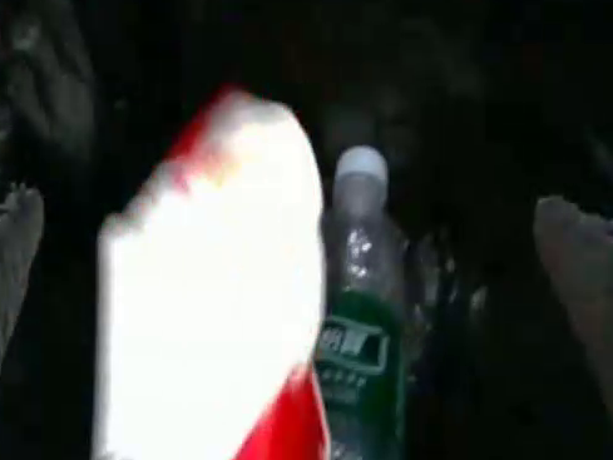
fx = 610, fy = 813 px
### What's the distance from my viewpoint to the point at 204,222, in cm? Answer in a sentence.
Along the camera's viewing axis, the point at 204,222 is 21.8 cm out.

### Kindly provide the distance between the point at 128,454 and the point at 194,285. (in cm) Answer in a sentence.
A straight line from the point at 128,454 to the point at 194,285 would be 5.0 cm long.

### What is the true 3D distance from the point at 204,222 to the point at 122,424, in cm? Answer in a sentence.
The point at 204,222 and the point at 122,424 are 6.1 cm apart.

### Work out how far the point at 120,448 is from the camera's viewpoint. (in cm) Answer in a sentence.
The point at 120,448 sits 20.9 cm from the camera.

